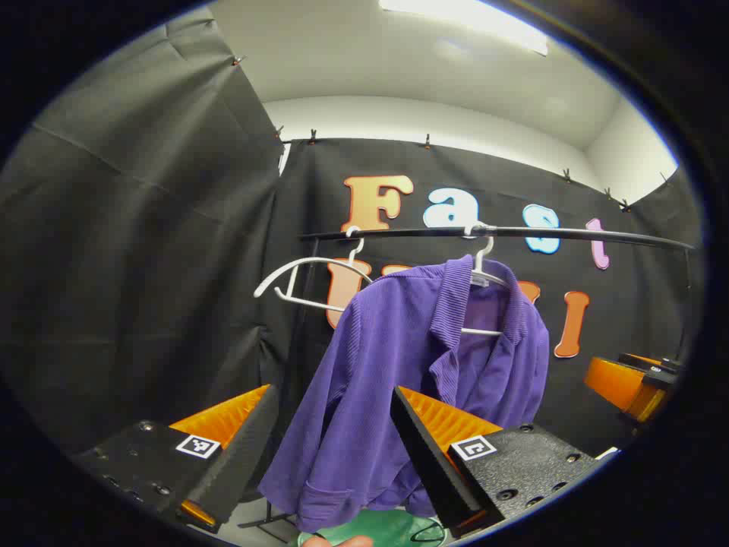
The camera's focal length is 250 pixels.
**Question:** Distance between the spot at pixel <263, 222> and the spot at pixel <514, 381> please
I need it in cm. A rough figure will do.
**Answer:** My estimate is 101 cm.

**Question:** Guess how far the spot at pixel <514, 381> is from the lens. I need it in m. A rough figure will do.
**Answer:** It's about 0.30 m away.

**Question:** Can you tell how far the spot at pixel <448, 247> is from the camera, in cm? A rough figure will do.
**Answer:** Looks like 85 cm.

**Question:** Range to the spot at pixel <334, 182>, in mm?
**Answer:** The camera is 956 mm from the spot at pixel <334, 182>.

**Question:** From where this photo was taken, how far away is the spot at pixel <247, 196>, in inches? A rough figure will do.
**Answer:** It's about 31 in away.

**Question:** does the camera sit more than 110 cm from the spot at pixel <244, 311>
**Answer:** Nope.

